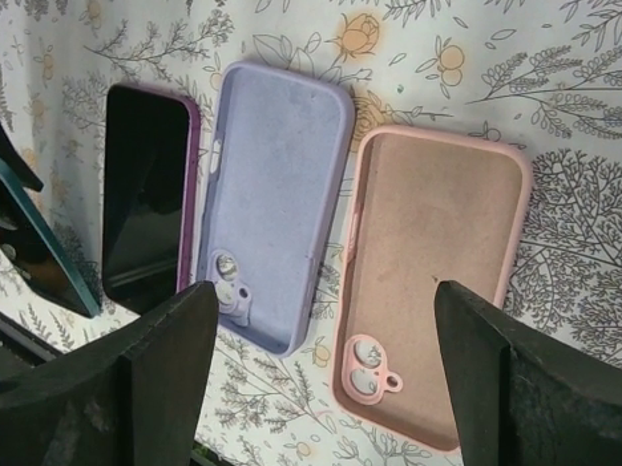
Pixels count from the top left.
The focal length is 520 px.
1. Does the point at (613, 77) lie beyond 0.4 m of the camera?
Nope
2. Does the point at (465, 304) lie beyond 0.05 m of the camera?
Yep
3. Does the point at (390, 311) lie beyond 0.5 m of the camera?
Nope
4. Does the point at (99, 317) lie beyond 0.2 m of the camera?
Yep
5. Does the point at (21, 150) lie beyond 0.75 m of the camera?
Nope
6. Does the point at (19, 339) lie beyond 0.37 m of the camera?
Yep
